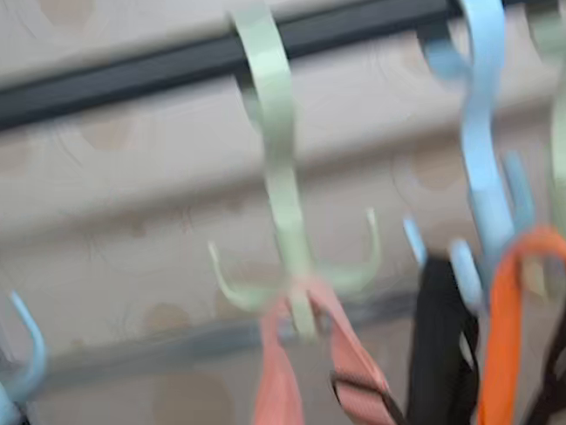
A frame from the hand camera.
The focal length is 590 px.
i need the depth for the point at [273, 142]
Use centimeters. 22.2
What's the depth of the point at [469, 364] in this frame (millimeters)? 269
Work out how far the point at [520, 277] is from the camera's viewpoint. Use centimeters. 23.2
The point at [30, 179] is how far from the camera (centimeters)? 64.3
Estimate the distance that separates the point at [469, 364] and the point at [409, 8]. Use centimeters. 15.0
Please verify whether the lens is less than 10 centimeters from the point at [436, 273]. no
